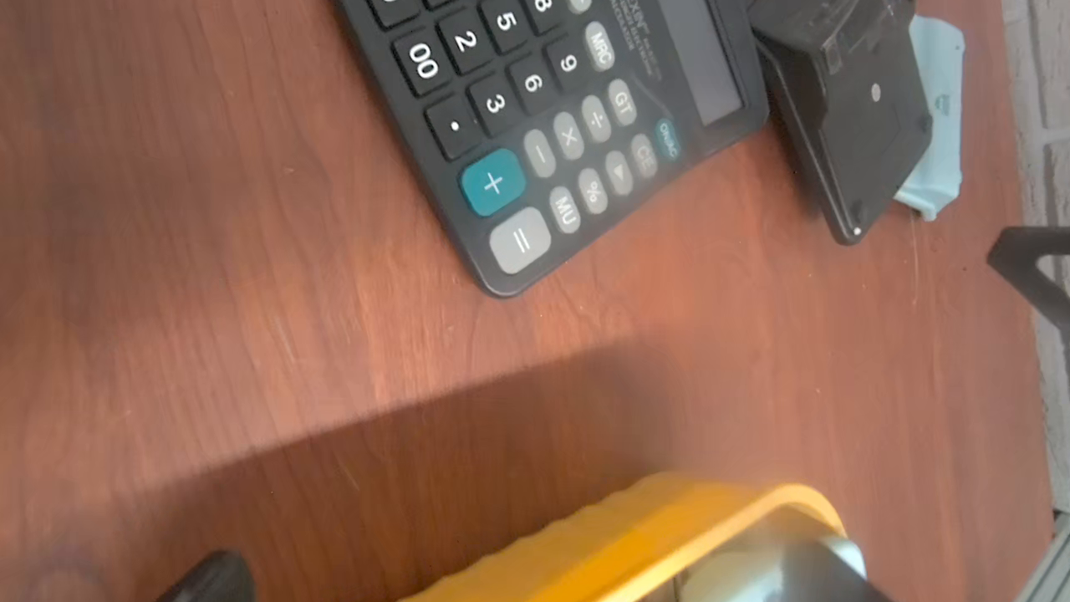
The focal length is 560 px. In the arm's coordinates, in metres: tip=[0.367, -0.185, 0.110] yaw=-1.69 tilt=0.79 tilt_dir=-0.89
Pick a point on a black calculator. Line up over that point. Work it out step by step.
Black calculator: at (547, 57)
Where the gripper would land: (339, 435)
Gap right in the image ≈ 0.064 m
Gap up in the image ≈ 0.120 m
Image right, in the arm's axes = (cos(yaw), sin(yaw)) = (cos(-1.69), sin(-1.69)) = (-0.119, -0.993)
Image up, in the arm's axes = (-sin(yaw), cos(yaw)) = (0.993, -0.119)
Move = gap right × image right + gap up × image up = 0.064 × (-0.119, -0.993) + 0.120 × (0.993, -0.119) = (0.112, -0.078) m
Target = tip + move = (0.367, -0.185) + (0.112, -0.078) = (0.479, -0.263) m
Length of the move = √(0.112² + (-0.078)²) = 0.136 m
Lined up before moving (within 0.02 m)? 0.136 ≥ 0.02, so no
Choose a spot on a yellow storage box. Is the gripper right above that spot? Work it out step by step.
Yellow storage box: at (511, 587)
Where the gripper would land: (339, 435)
Gap right in the image ≈ 0.041 m
Gap up in the image ≈ -0.041 m
Image right, in the arm's axes = (cos(yaw), sin(yaw)) = (cos(-1.69), sin(-1.69)) = (-0.119, -0.993)
Image up, in the arm's axes = (-sin(yaw), cos(yaw)) = (0.993, -0.119)
Move = gap right × image right + gap up × image up = 0.041 × (-0.119, -0.993) + (-0.041) × (0.993, -0.119) = (-0.046, -0.036) m
Target = tip + move = (0.367, -0.185) + (-0.046, -0.036) = (0.321, -0.221) m
Length of the move = √((-0.046)² + (-0.036)²) = 0.058 m
Lined up (within 0.02 m)? 0.058 ≥ 0.02, so no
